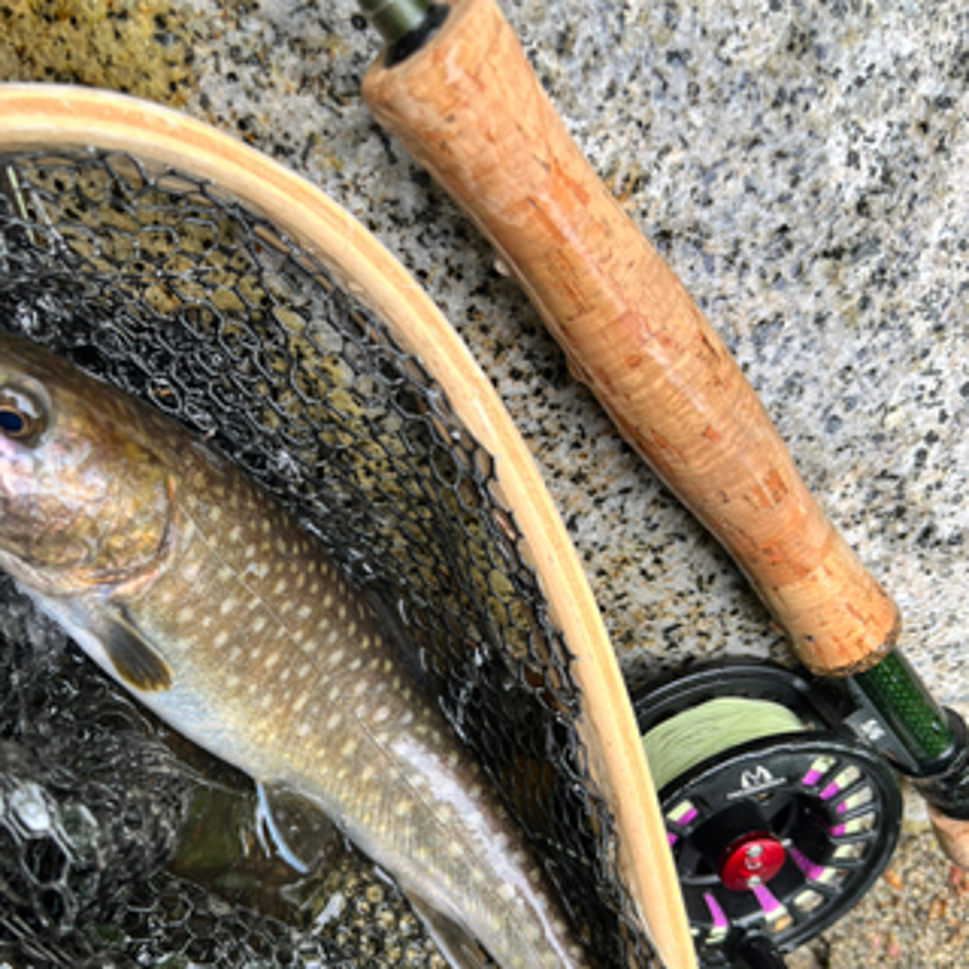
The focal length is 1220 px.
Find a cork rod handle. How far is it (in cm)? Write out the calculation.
Location: (625, 325)
Opposite edges: (425, 46), (867, 664)
Apparent span = √((867 - 425)² + (664 - 46)²) = 760 px
Actual span ≈ 14.7 cm
Depth = focal length · actual span / apparent span = 1220 · 14.7 / 760 = 23.6 cm
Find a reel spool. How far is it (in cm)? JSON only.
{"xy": [764, 813], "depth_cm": 32.8}
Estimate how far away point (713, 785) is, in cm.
30.1
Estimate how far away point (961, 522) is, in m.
0.32
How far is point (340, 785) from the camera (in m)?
0.26
